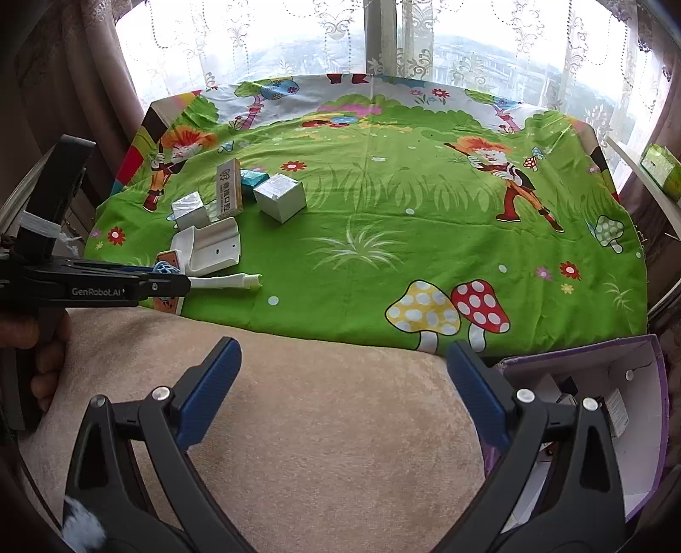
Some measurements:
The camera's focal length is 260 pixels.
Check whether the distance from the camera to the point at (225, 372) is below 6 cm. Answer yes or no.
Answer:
no
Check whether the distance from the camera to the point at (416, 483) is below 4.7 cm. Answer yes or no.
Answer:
no
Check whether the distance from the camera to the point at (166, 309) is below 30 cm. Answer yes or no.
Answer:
yes
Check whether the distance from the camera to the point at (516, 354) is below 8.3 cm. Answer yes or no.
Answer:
no
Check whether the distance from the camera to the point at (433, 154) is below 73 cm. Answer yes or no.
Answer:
yes
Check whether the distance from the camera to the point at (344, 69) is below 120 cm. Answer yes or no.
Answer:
yes
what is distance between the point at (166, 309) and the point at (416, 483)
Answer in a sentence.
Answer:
The point at (416, 483) lies at a distance from the point at (166, 309) of about 24.9 cm.
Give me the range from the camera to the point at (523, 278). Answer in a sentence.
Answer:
The distance between the camera and the point at (523, 278) comes out to 22.5 cm.
